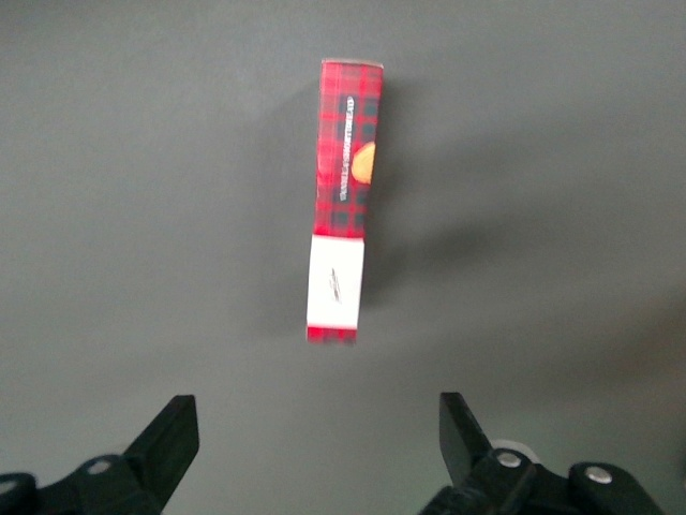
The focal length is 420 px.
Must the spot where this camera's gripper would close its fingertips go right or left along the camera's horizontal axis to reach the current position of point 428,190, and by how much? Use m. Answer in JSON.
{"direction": "right", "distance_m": 0.091}

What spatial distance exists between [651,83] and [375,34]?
0.806ft

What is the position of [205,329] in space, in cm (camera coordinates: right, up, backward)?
(-15.3, -7.2, -45.0)

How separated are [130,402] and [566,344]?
504 millimetres

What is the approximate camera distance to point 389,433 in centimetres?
50.3

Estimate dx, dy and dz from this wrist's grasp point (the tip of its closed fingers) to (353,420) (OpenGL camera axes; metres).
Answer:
(0.021, -0.134, -0.331)

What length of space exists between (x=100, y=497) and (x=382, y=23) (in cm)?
36.9

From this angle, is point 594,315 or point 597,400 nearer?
point 594,315

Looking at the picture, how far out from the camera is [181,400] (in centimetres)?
14.0

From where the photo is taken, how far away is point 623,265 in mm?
424

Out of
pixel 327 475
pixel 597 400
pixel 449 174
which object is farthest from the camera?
pixel 327 475

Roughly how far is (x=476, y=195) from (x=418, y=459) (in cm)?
33.4

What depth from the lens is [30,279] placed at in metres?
0.429

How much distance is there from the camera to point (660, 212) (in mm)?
405

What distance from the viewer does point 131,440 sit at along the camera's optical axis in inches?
19.90

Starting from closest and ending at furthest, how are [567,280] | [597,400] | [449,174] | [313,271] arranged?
[313,271] → [449,174] → [567,280] → [597,400]

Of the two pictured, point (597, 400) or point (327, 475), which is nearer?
point (597, 400)

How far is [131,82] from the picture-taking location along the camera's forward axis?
0.362 meters

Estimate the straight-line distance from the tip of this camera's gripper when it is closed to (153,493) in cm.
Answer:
6.4

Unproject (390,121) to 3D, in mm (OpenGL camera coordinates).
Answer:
(40, 127, -374)

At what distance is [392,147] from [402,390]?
27.1cm

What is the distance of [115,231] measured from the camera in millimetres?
410

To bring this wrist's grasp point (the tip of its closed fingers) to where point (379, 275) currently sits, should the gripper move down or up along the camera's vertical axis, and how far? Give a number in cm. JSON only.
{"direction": "up", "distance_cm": 4.0}

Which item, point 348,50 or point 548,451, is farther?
point 548,451

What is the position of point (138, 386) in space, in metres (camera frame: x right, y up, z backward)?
(-0.239, -0.143, -0.477)

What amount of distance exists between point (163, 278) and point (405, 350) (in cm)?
26.9

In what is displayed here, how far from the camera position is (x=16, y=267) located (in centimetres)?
42.4
